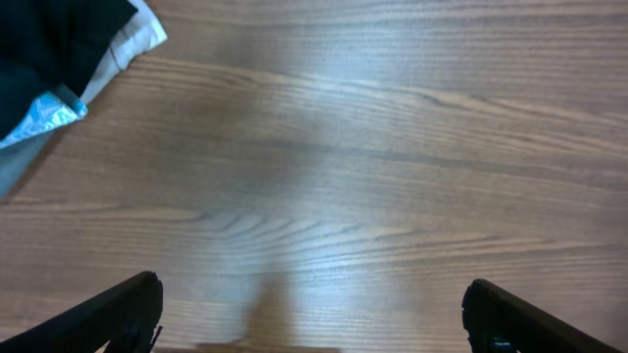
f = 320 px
Query: Left or right: where is the cloth at 140,35 relative to the jaws?
Result: left
Query: How far to the side of the end effector does the black garment at 57,32 lie? Give it in inches.
Result: left by 7.1
Query: Along the line the hand is pointing, how far ahead of the fingertips does the cloth at 140,35 lie? Give it in inches. Leave out the unit.
Result: 9.7
